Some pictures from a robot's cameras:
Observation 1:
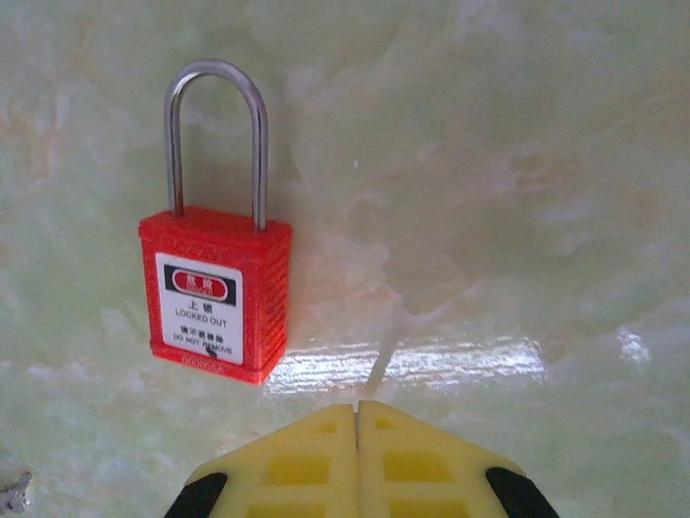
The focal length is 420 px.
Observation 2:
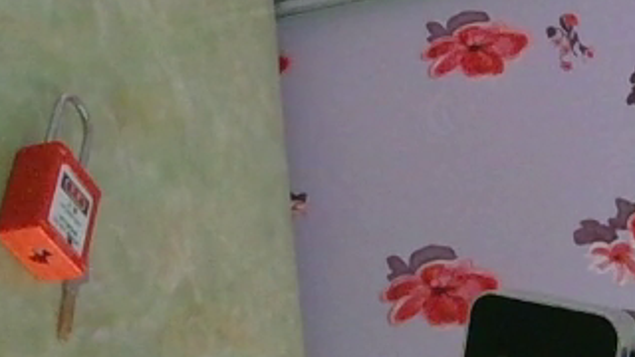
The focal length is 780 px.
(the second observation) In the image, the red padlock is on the left.
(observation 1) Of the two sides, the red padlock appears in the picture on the left.
